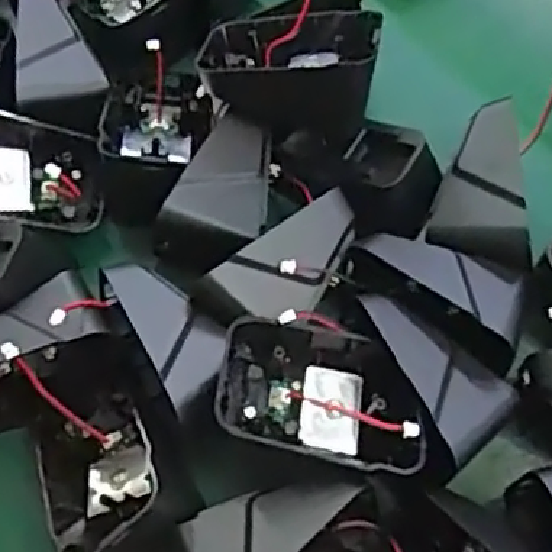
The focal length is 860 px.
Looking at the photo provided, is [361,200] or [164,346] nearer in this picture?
[164,346]

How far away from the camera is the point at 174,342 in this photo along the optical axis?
0.297 meters

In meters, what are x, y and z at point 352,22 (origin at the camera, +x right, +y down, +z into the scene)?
(0.030, -0.100, 0.333)

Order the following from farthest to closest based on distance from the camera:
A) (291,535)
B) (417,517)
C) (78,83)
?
(78,83), (417,517), (291,535)

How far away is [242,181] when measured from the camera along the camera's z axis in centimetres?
33.1

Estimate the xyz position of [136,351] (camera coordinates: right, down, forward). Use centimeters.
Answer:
(-5.4, 2.9, 33.3)

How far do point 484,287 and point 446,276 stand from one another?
0.014 meters

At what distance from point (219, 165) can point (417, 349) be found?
103mm

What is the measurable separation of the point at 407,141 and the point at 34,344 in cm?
15.8

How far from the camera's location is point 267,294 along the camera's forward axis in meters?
0.308

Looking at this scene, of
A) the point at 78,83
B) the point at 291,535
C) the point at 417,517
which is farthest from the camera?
the point at 78,83

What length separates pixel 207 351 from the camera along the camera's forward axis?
1.003 ft

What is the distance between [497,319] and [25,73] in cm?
20.8

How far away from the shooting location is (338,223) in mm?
317

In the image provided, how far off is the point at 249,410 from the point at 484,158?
0.423 ft

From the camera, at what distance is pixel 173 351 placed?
0.294 metres

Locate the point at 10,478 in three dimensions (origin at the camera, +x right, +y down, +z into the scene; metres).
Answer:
(-0.099, 0.075, 0.324)

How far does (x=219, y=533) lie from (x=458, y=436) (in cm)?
8.4

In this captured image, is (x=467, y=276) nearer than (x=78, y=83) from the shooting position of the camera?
Yes

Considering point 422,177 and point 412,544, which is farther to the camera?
point 422,177

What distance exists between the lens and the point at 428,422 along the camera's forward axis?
0.925ft

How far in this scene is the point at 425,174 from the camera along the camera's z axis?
32.8 centimetres

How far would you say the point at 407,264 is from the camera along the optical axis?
0.307 metres
